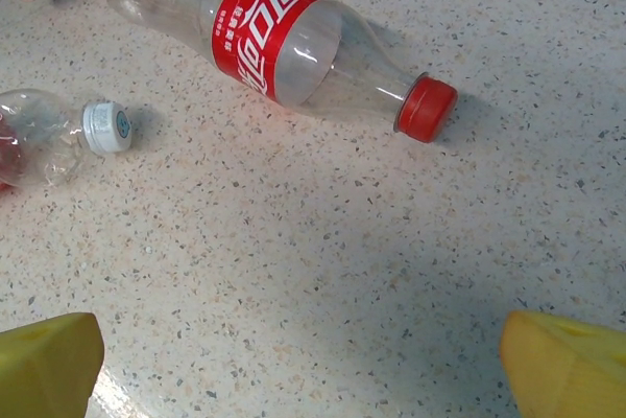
The approach-axis offset between the TCP and the long red-labelled bottle seen at <297, 46> is 14.0 cm.
Judging by the wrist camera, the tool tip reaches alignment with the long red-labelled bottle seen at <297, 46> by moving up.
